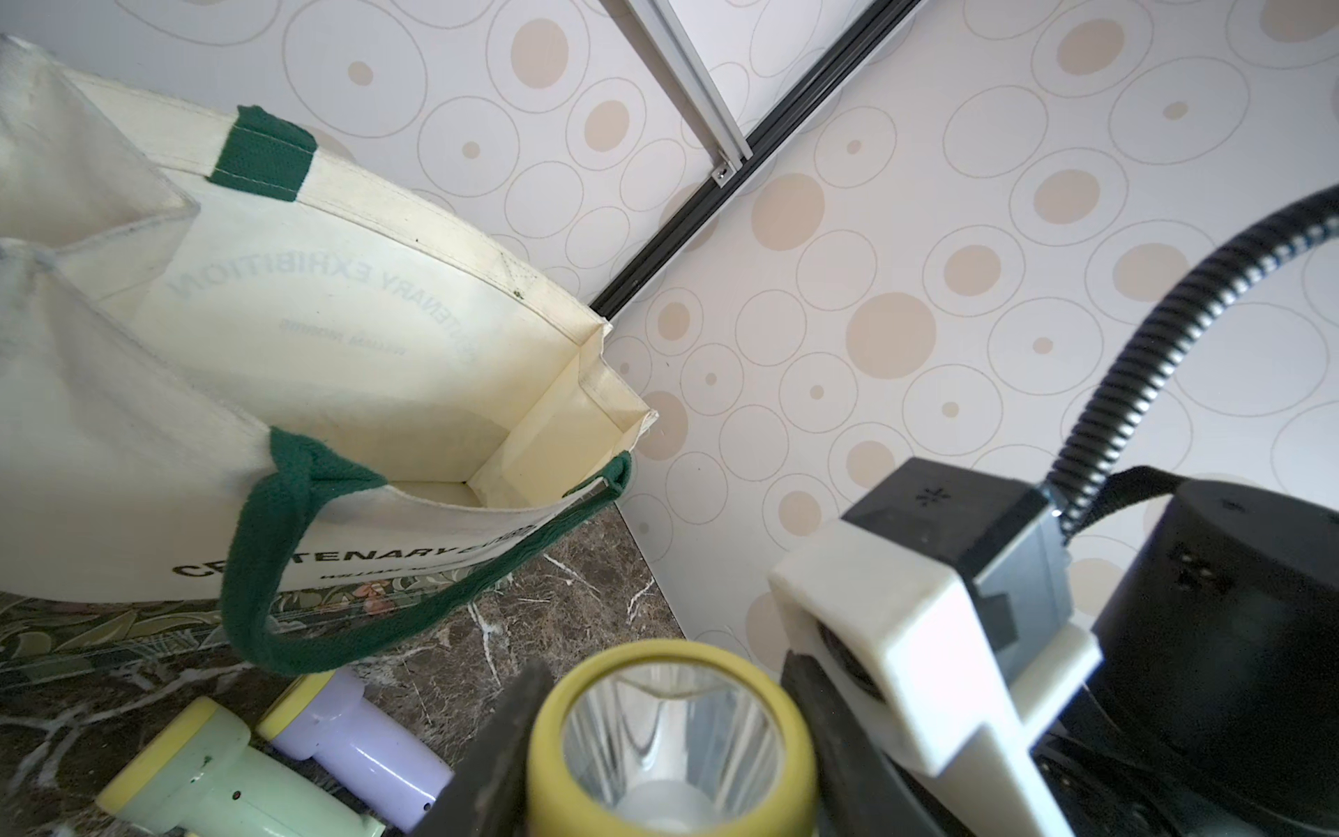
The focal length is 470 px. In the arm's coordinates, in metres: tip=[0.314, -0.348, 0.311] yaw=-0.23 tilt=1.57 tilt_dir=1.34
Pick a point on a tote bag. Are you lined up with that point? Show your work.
Tote bag: pixel (364, 326)
Spot straight below the gripper: (663, 683)
Gap right in the picture ≈ -0.139 m
Gap up in the picture ≈ 0.262 m
Picture right, in the arm's axes = (cos(yaw), sin(yaw)) = (cos(-0.23), sin(-0.23)) = (0.974, -0.228)
Picture up, in the arm's axes = (-sin(yaw), cos(yaw)) = (0.228, 0.974)
Move = gap right * picture right + gap up * picture up = -0.139 * (0.974, -0.228) + 0.262 * (0.228, 0.974) = (-0.076, 0.287) m
Goal = tip + move = (0.314, -0.348) + (-0.076, 0.287) = (0.238, -0.061) m
Length of the move = sqrt((-0.076)^2 + 0.287^2) = 0.297 m
Lined up (within 0.02 m)? 0.297 >= 0.02, so no
